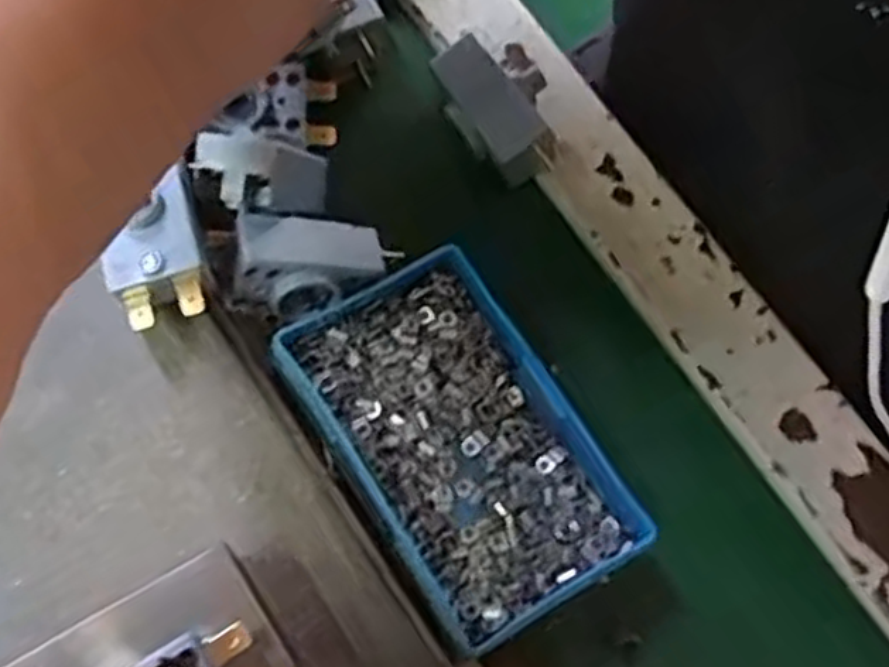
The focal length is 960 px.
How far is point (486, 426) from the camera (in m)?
0.29
